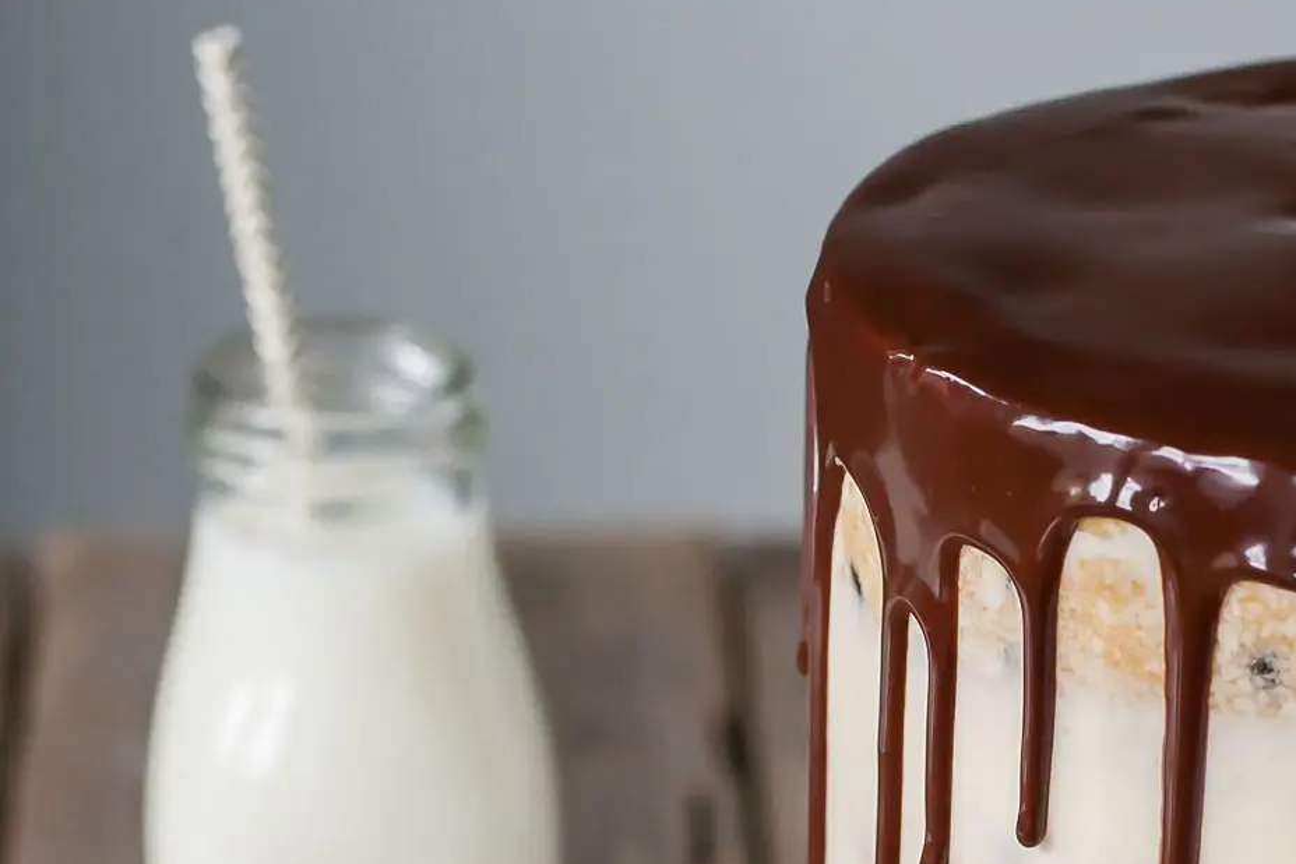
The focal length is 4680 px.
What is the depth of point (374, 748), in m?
0.67
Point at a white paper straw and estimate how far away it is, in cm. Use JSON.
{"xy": [252, 225], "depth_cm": 64.7}
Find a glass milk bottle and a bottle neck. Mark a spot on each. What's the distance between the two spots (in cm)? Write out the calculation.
Glass milk bottle: pixel (349, 850), depth ≈ 67.5 cm
Bottle neck: pixel (342, 430), depth ≈ 66.8 cm
Difference across the image ≈ 5.9 cm
Depth difference = 67.5 - 66.8 = 0.7 cm
Distance = sqrt(difference across the image^2 + depth difference^2) = sqrt(5.9^2 + 0.7^2) = 5.9 cm
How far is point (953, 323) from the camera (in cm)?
51.2
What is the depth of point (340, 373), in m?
0.69
